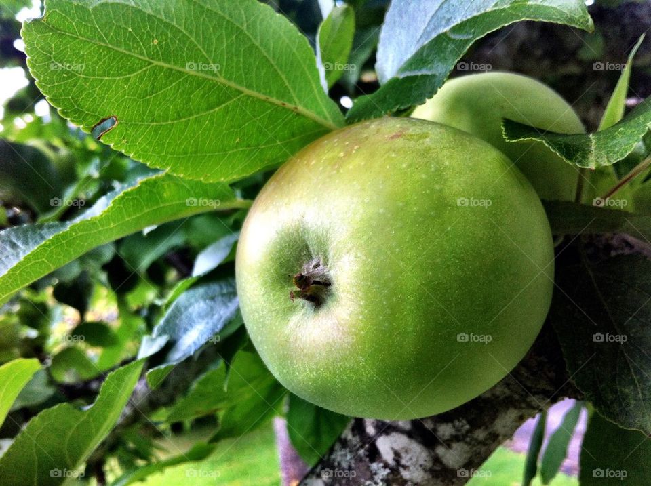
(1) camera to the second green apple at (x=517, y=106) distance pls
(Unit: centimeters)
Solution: around 24.0 centimeters
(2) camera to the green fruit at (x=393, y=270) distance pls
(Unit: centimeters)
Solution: around 19.1 centimeters
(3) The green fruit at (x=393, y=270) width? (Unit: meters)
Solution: around 0.076 meters
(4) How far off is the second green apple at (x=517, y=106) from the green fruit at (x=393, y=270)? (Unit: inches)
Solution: around 3.2 inches
